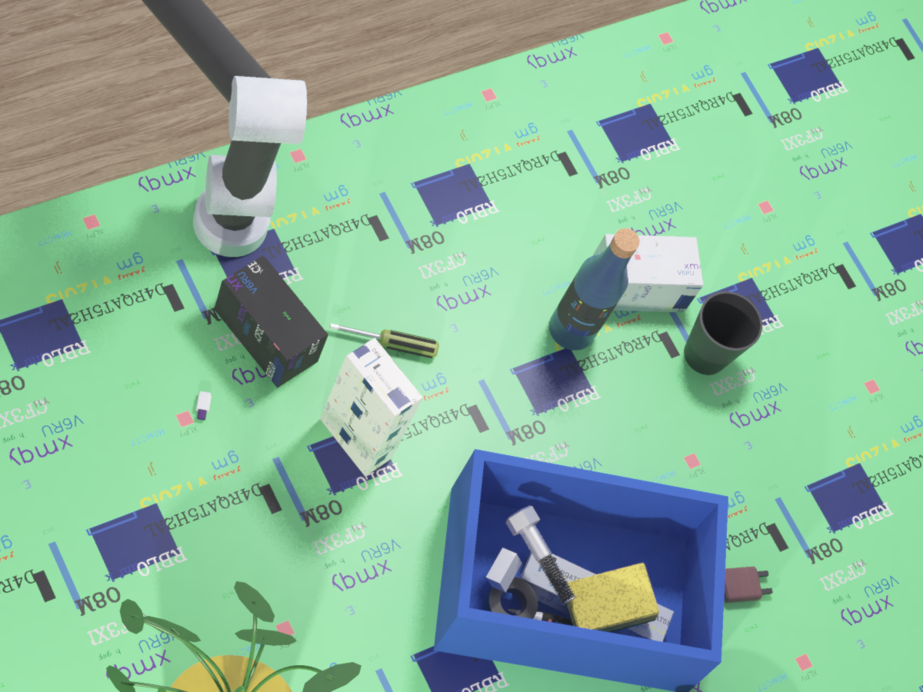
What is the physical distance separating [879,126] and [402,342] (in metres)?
0.773

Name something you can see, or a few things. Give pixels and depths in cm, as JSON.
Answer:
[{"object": "plug", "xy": [744, 584], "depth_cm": 250.6}, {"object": "box", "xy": [270, 321], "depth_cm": 244.6}]

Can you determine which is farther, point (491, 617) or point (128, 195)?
point (128, 195)

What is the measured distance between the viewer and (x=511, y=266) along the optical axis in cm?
264.1

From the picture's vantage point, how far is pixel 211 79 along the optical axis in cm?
234.4

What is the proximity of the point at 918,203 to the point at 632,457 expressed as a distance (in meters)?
0.579

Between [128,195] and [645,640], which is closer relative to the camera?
[645,640]

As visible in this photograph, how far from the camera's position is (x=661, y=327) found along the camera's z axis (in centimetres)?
265.1

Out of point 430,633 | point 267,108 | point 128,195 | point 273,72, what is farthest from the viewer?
point 273,72

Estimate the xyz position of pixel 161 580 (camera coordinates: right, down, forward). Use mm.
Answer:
(-334, 260, 2362)

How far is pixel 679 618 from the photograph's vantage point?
2482 mm

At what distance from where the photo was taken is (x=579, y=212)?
2.698 m

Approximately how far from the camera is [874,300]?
2743mm

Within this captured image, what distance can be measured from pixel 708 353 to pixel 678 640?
1.158 feet

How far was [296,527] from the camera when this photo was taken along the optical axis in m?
2.426

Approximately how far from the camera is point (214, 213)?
2481 mm

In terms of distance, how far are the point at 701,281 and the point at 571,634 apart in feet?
1.703

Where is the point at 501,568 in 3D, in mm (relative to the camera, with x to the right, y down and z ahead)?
(45, 249, 2380)
